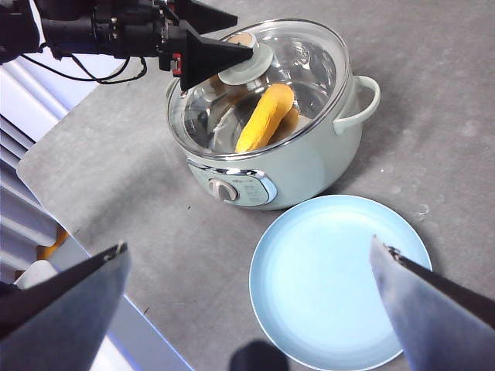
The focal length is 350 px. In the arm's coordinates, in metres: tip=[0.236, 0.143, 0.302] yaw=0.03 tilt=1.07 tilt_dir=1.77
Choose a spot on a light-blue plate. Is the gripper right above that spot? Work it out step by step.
Light-blue plate: at (320, 311)
Going straight down, the gripper lands: below the picture
Gap right in the picture ≈ -0.003 m
Gap up in the picture ≈ 0.068 m
Picture right, in the arm's axes = (cos(yaw), sin(yaw)) = (cos(0.03), sin(0.03)) = (1.000, 0.030)
Picture up, in the arm's axes = (-sin(yaw), cos(yaw)) = (-0.030, 1.000)
Move = gap right × picture right + gap up × picture up = -0.003 × (1.000, 0.030) + 0.068 × (-0.030, 1.000) = (-0.005, 0.068) m
Target = tip + move = (0.236, 0.143) + (-0.005, 0.068) = (0.231, 0.211) m
Distance to move = √((-0.005)² + 0.068²) = 0.068 m
Lined up (within 0.02 m)? 0.068 ≥ 0.02, so no
